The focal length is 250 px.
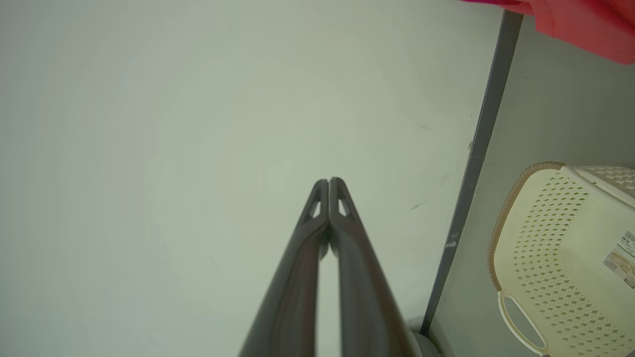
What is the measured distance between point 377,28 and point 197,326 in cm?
116.0

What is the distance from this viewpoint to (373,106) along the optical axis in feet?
1.80

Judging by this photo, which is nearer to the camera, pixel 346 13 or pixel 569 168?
pixel 569 168

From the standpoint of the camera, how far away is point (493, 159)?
0.63 meters

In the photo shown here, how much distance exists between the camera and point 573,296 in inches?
16.25

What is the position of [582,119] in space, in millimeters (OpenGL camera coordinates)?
(452, 100, -397)

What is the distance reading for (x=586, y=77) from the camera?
381mm

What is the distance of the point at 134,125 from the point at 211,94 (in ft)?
0.58

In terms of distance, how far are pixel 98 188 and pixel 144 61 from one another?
1.122 feet

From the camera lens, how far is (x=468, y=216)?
76.3cm

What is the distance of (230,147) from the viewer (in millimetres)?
562

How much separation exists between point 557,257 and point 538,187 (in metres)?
0.20

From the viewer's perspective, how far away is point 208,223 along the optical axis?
67.4 cm

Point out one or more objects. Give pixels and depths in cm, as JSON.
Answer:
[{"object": "basket", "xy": [536, 218], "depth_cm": 42.1}]

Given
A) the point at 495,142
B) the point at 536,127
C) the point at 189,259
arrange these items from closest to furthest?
the point at 536,127 < the point at 495,142 < the point at 189,259

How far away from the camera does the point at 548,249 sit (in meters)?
0.46

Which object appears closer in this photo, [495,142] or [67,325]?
[495,142]

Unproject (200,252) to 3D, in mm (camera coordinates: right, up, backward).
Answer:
(-361, -228, -733)
